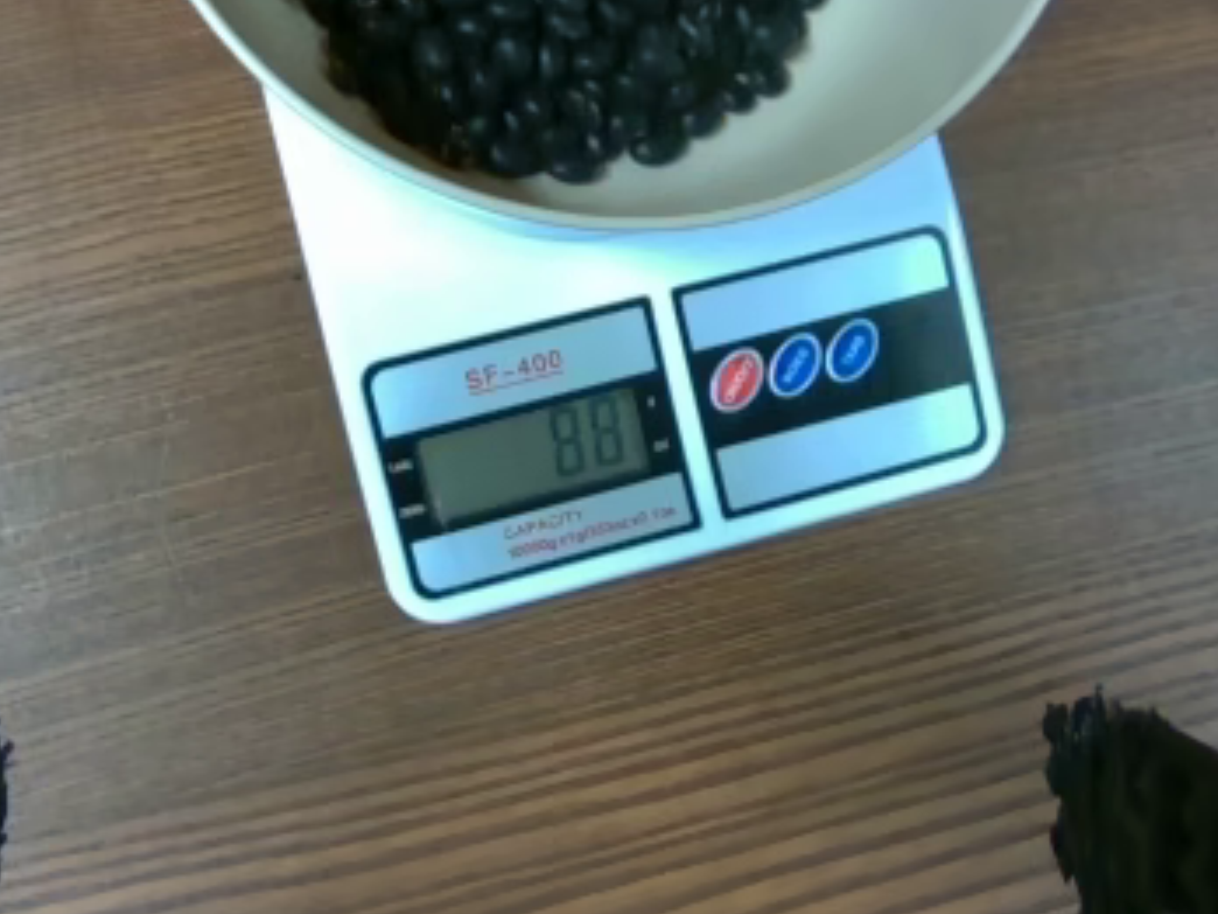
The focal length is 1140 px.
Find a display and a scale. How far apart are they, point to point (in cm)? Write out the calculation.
Display: pixel (533, 457), depth ≈ 26.1 cm
Scale: pixel (642, 400), depth ≈ 26.3 cm
Gap in the image plane ≈ 2.8 cm
Depth gap = 26.3 − 26.1 = 0.2 cm
Total distance = √(gap in the image plane² + depth gap²) = √(2.8² + 0.2²) = 2.8 cm
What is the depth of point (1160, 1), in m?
0.305
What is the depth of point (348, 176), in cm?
25.7
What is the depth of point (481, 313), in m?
0.258
